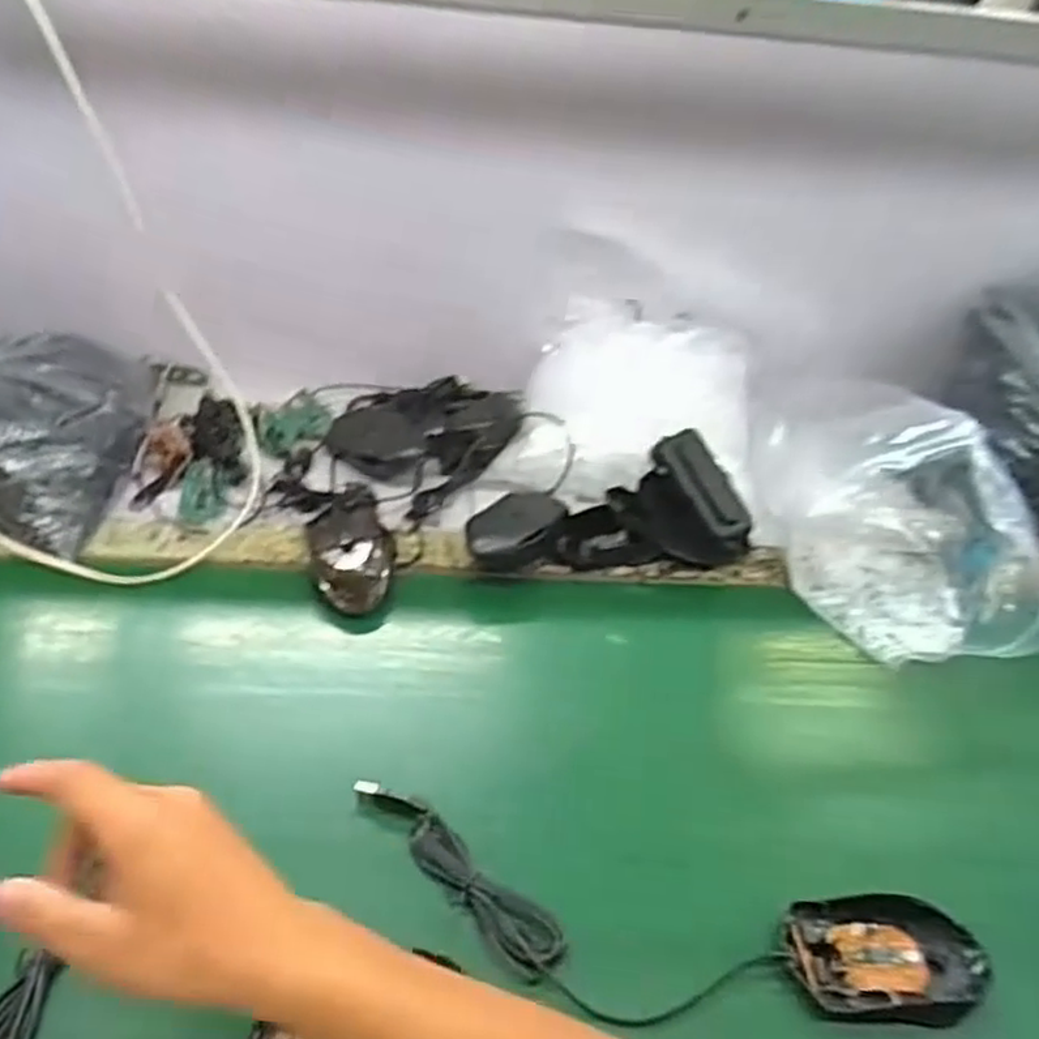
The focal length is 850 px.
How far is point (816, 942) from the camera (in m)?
0.464
